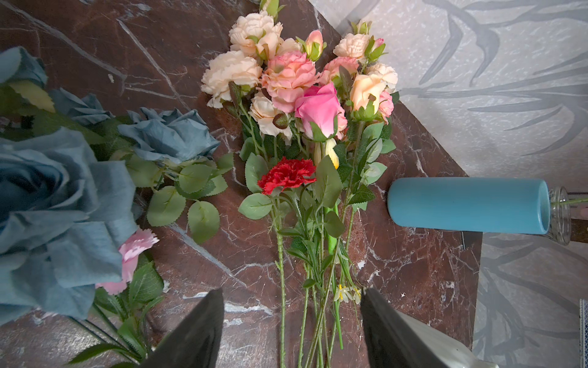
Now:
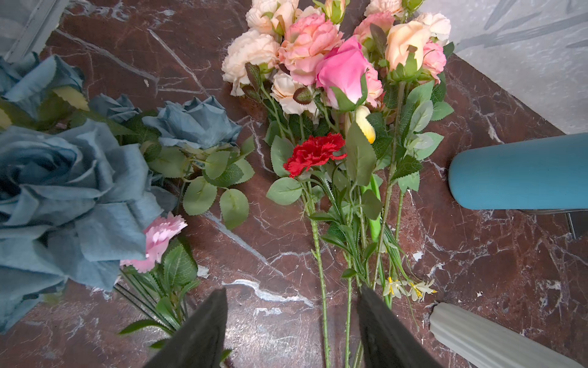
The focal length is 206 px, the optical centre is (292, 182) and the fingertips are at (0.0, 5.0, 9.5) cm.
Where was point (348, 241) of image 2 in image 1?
[310, 253]
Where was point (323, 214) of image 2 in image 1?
[290, 229]
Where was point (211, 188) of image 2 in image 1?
[179, 199]
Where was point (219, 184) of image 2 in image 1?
[190, 196]
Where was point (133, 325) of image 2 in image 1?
[87, 351]
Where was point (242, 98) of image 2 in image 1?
[218, 110]
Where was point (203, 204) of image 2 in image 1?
[170, 216]
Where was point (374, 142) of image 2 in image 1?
[337, 169]
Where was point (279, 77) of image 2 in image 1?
[260, 99]
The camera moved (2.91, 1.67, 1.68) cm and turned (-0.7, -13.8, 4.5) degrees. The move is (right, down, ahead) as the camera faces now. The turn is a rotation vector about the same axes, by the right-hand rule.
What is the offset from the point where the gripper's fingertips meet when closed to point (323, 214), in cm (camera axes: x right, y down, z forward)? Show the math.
In image 1: (290, 229)
Lens distortion: small
Without the rotation = (290, 229) rotated by (0.7, 13.8, -4.5) degrees = (344, 226)
Parallax in x = 344 - 323 = 21 px
Pixels from centre = 344 - 292 = 52 px
Depth = (focal length * move right - pixels from centre * move ahead) / parallax = (206 * 2.91 - 52 * 1.68) / 21 = (599.46 - 87.36) / 21 = 512.1 / 21 = 24.4 cm
Right of the camera ~ 3.6 cm
Down from the camera ~ 3.5 cm
From the fingertips = (right, down, depth) - fingertips = (3.6, 3.5, 24.4) - (0.0, 5.0, 9.5) = (3.6, -1.5, 14.9) cm
Between the fingers? no
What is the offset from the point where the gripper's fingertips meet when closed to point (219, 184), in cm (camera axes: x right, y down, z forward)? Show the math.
In image 1: (190, 196)
Lens distortion: small
Without the rotation = (190, 196) rotated by (0.7, 13.8, -4.5) degrees = (247, 198)
Parallax in x = 247 - 219 = 28 px
Pixels from centre = 247 - 292 = -45 px
Depth = (focal length * move right - pixels from centre * move ahead) / parallax = (206 * 2.91 - (-45) * 1.68) / 28 = (599.46 - (-75.6)) / 28 = 675.06 / 28 = 24.1 cm
Right of the camera = (x - centre x) * depth / focal length = (219 - 292) * 24.1 / 206 = -8.5 cm
Down from the camera = (y - centre y) * depth / focal length = (184 - 182) * 24.1 / 206 = 0.2 cm
From the fingertips = (right, down, depth) - fingertips = (-8.5, 0.2, 24.1) - (0.0, 5.0, 9.5) = (-8.5, -4.8, 14.6) cm
Between the fingers? no
